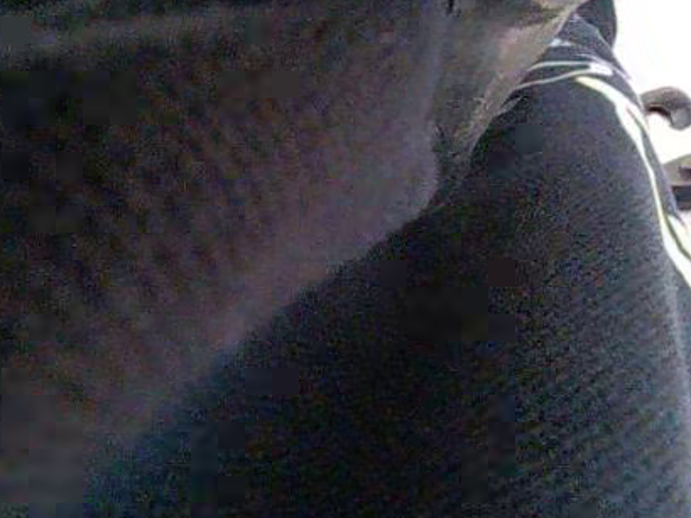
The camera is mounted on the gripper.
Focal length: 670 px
**Report the depth value at pixel (x=24, y=178).
A) 10.0 centimeters
B) 5.4 centimeters
C) 2.9 centimeters**
B) 5.4 centimeters

**How far off is pixel (x=281, y=127) from whoever took this picture?
A) 6.7 centimeters
B) 2.3 centimeters
C) 11.2 centimeters
D) 4.0 centimeters**
A) 6.7 centimeters

**I'm checking: pixel (x=137, y=365) further than 3 centimeters from the camera?
A) No
B) Yes**
B) Yes

**What distance separates pixel (x=282, y=27) from the camera?
A) 20.3 centimeters
B) 6.6 centimeters
C) 11.5 centimeters
D) 3.7 centimeters**
B) 6.6 centimeters

**Camera-to-pixel (x=78, y=297) range?
A) 5.5 centimeters
B) 2.7 centimeters
C) 3.9 centimeters**
A) 5.5 centimeters

**How far does pixel (x=281, y=127) sit from pixel (x=24, y=178)?
A) 1.2 centimeters
B) 0.6 centimeters
C) 2.5 centimeters
D) 0.3 centimeters**
C) 2.5 centimeters

**What distance separates pixel (x=29, y=66) from the camera?
A) 5.0 centimeters
B) 1.6 centimeters
C) 2.3 centimeters
D) 3.4 centimeters**
A) 5.0 centimeters

**Pixel (x=34, y=454) is how far from the camera?
A) 8.3 centimeters
B) 5.8 centimeters**
B) 5.8 centimeters

